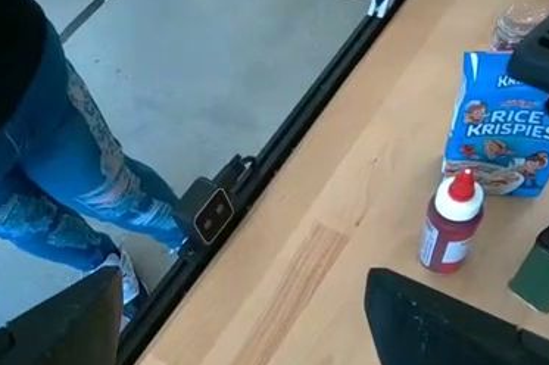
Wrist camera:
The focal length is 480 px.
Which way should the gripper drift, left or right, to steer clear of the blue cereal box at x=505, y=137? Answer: left
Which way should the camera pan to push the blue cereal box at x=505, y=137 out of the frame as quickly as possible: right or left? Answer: left
